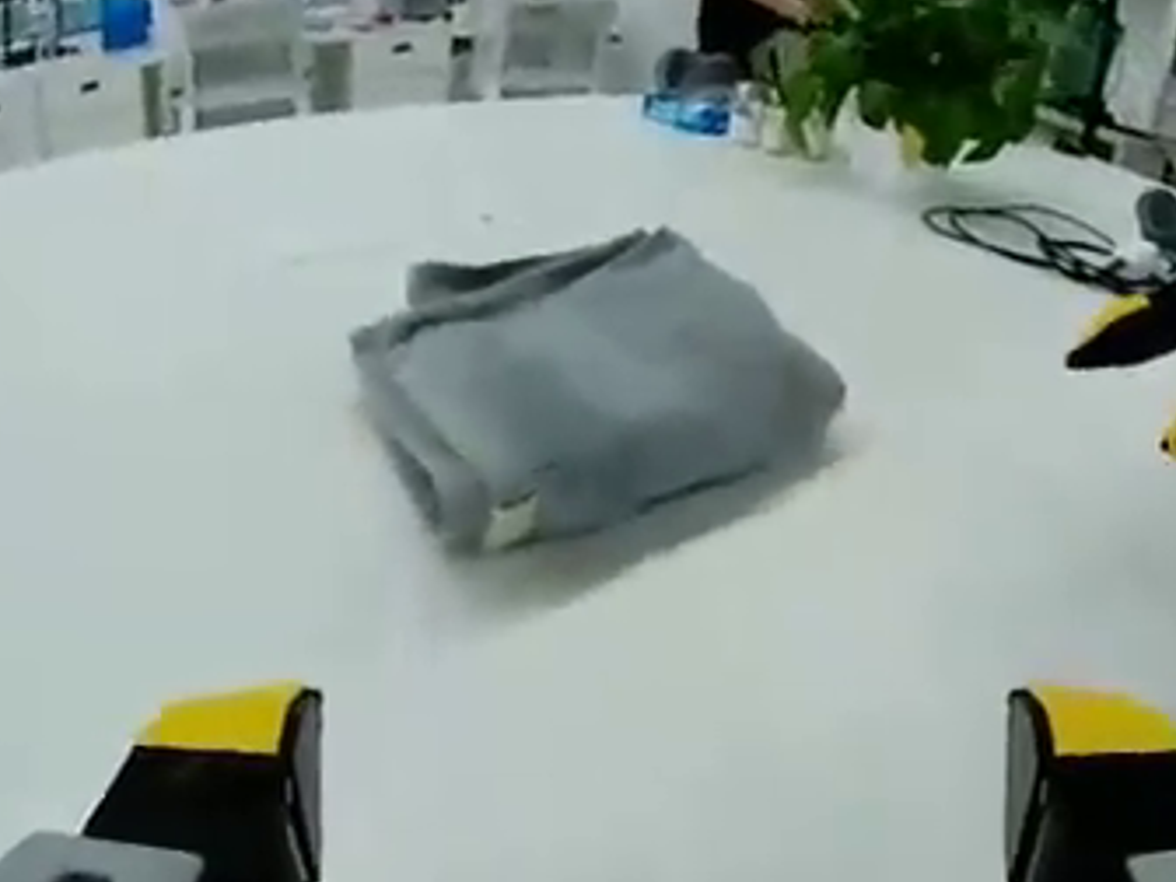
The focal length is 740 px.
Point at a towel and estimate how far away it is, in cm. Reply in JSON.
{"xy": [593, 414], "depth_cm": 28.6}
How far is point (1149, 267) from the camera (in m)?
0.705
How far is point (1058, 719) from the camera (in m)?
0.094
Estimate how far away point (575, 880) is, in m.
0.160
